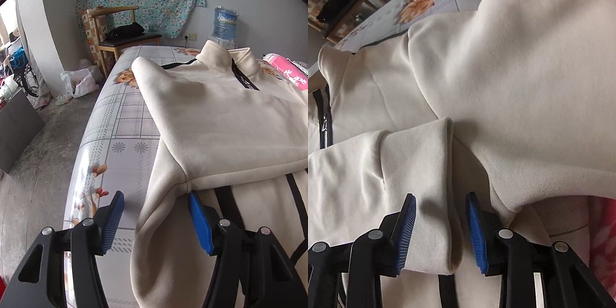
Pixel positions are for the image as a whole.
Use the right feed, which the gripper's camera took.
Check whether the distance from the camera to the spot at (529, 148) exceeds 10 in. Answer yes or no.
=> no
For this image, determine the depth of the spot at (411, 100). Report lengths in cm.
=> Approximately 18.4 cm.
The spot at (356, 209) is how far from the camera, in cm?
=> It's 17.5 cm away.
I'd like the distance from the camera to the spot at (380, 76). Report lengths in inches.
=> Around 8.6 in.
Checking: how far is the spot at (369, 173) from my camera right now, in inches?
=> 6.5 in or so.
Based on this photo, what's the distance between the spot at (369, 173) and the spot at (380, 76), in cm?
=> approx 13.7 cm
